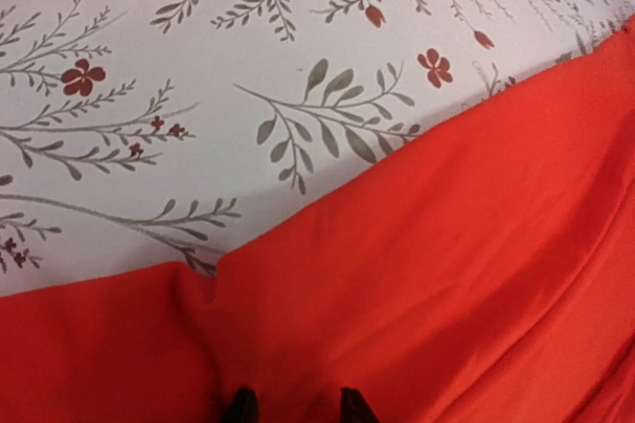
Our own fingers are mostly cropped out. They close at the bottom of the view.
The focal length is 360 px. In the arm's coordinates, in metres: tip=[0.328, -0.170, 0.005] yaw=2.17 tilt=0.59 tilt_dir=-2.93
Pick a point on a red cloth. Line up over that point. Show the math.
Red cloth: pixel (457, 287)
Going straight down, the gripper lands at: (298, 402)
Offset right in the image ≈ 0.055 m
Offset up in the image ≈ 0.031 m
Image right, in the arm's axes = (cos(yaw), sin(yaw)) = (cos(2.17), sin(2.17)) = (-0.564, 0.826)
Image up, in the arm's axes = (-sin(yaw), cos(yaw)) = (-0.826, -0.564)
Move = offset right · image right + offset up · image up = 0.055 · (-0.564, 0.826) + 0.031 · (-0.826, -0.564) = (-0.057, 0.028) m
Target = tip + move = (0.328, -0.170) + (-0.057, 0.028) = (0.271, -0.142) m
Length of the move = √((-0.057)² + 0.028²) = 0.064 m
Lined up before moving (within 0.02 m)? 0.064 ≥ 0.02, so no
